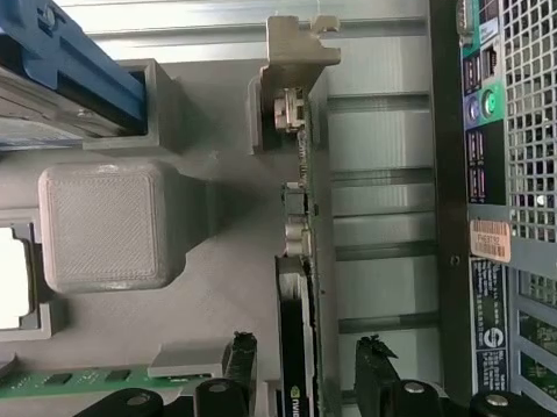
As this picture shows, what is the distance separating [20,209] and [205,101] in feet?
0.349

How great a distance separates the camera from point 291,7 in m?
0.243

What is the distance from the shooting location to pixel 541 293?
0.207 meters

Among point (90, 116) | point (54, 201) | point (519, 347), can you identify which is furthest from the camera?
point (519, 347)

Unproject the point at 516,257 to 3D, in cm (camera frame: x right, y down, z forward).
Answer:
(9.8, 2.0, 18.5)

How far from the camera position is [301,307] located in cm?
16.5

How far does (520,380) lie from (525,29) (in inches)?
6.62

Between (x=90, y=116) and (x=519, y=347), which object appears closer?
(x=90, y=116)

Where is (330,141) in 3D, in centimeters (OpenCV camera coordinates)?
(2.8, -3.6, 24.6)

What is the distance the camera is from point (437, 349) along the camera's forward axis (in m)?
0.245

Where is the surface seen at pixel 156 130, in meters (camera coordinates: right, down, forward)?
(-0.053, -0.034, 0.199)

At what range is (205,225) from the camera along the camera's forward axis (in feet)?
0.725

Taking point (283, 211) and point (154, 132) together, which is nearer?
point (154, 132)

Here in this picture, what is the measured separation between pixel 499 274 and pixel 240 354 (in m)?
0.159

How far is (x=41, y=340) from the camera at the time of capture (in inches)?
9.38

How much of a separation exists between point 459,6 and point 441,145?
0.067 meters

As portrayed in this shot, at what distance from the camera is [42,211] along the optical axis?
0.100 meters

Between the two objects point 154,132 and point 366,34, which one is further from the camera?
point 366,34

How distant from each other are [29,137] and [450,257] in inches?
8.05

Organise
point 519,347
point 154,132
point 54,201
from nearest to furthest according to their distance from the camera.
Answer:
1. point 54,201
2. point 154,132
3. point 519,347

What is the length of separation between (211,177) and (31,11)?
0.460 ft

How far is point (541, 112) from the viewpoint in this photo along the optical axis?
6.44 inches

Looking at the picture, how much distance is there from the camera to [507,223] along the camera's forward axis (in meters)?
0.191
